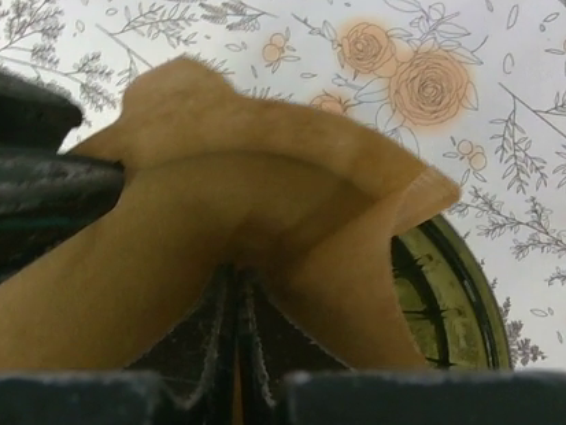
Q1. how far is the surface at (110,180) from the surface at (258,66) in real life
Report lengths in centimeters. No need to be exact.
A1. 23 centimeters

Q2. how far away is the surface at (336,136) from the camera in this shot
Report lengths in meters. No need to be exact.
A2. 0.10 meters

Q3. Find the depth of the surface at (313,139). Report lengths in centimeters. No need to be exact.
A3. 10 centimeters

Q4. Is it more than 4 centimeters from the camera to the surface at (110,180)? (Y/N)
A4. Y

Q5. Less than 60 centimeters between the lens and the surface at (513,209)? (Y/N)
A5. Y

